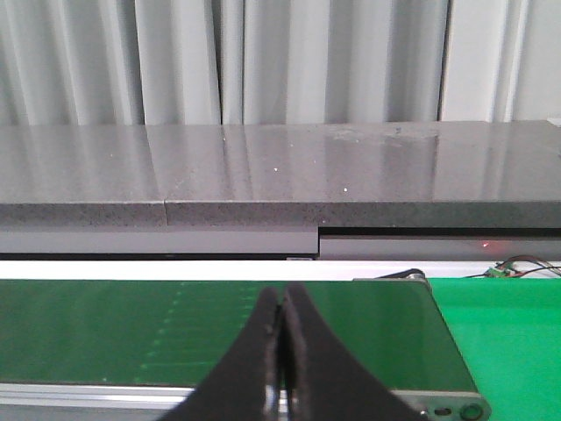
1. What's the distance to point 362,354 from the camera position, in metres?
0.348 metres
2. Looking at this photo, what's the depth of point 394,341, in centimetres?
36.1 centimetres
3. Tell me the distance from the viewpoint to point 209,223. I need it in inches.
24.6 inches
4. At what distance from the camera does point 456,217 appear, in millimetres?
594 millimetres
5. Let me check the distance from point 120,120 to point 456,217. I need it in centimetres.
92.4 centimetres
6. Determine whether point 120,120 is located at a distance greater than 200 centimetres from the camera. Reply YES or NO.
NO
